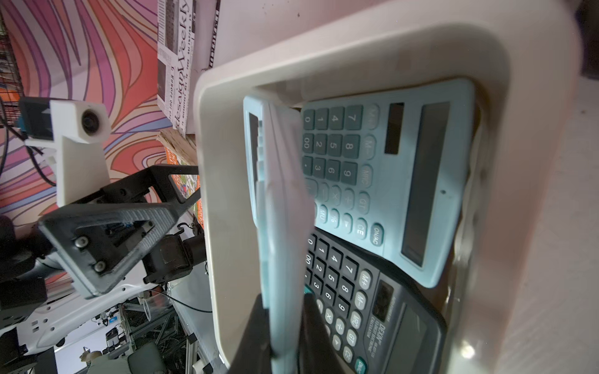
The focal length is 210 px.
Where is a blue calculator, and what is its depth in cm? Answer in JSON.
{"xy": [385, 144], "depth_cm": 15.2}
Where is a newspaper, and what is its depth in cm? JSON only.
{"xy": [175, 107], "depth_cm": 46.7}
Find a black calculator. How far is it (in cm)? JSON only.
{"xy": [385, 328], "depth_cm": 17.3}
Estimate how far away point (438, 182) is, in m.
0.128
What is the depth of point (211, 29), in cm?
38.5
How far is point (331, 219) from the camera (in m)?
0.200
